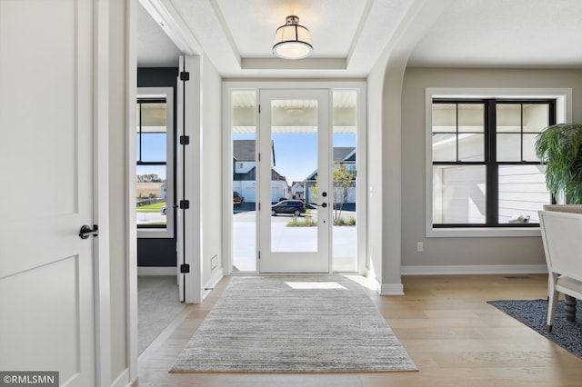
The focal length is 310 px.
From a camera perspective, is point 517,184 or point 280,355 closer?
point 280,355

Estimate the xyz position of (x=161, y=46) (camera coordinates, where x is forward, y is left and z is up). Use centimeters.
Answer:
(337, 141, 160)

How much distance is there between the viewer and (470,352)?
2.13 meters

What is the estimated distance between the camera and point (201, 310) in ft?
9.47

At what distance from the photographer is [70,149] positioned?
4.50 feet

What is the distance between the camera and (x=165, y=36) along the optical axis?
10.3 feet

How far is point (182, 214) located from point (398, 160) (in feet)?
7.58

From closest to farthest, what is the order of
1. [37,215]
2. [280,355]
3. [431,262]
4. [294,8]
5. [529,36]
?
[37,215] → [280,355] → [294,8] → [529,36] → [431,262]

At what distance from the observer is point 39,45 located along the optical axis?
1201mm

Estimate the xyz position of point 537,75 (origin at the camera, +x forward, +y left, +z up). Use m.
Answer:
(3.96, -3.17, 1.51)

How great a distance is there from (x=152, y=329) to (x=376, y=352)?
1.76 meters

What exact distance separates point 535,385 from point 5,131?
9.28 ft

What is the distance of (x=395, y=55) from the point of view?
9.89 ft

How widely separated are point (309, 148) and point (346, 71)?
1.03 m

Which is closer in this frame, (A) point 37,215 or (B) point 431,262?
(A) point 37,215

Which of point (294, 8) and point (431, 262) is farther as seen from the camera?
point (431, 262)

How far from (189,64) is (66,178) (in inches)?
81.4

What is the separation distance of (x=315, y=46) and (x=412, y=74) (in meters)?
1.40

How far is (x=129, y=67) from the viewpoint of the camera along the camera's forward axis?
176 cm

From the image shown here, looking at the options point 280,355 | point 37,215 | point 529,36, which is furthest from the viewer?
point 529,36

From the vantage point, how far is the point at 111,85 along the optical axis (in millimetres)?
1642

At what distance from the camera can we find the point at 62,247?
132cm

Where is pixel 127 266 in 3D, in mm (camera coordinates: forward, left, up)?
(1780, 940, -422)
